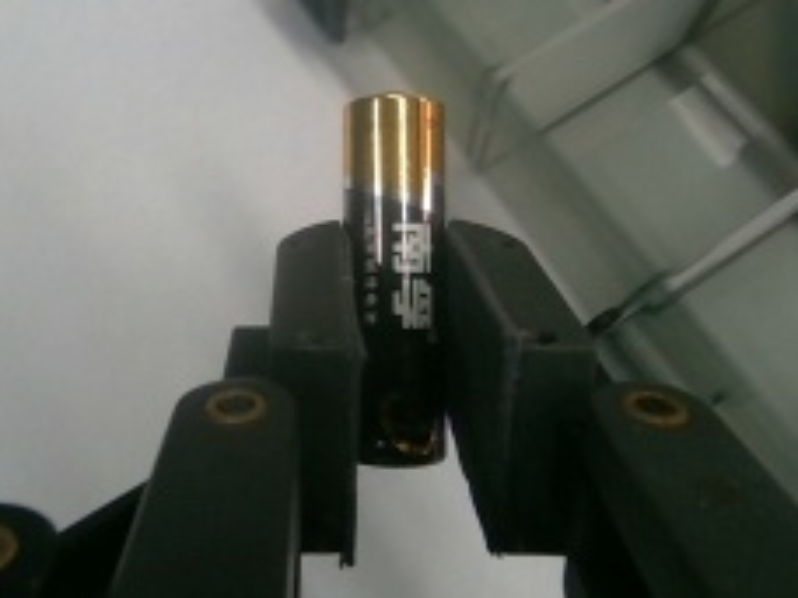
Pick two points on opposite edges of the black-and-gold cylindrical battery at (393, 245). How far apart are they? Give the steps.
Real size: about 4.3 cm
Edges: (393, 96), (393, 463)
Apparent size = 463 - 96 = 367 px
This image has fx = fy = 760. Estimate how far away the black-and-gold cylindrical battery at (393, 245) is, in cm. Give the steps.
Distance from the camera = focal length * real size / apparent size = 760 * 4.3 / 367 = 8.9 cm
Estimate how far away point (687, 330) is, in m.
0.12
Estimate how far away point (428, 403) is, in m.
0.09
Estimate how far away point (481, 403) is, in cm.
7.8
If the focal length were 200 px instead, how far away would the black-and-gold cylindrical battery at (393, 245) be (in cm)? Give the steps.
Distance from the camera = focal length * real size / apparent size = 200 * 4.3 / 367 = 2.3 cm
